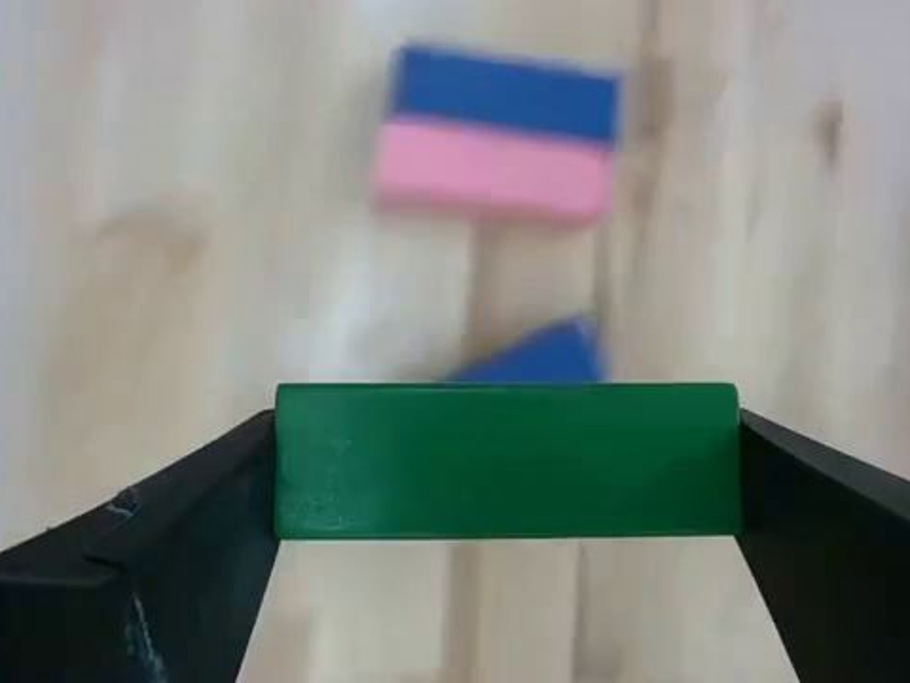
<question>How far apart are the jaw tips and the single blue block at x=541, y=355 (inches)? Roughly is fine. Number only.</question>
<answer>4</answer>
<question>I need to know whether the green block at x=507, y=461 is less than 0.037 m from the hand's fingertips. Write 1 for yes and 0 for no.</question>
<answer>1</answer>
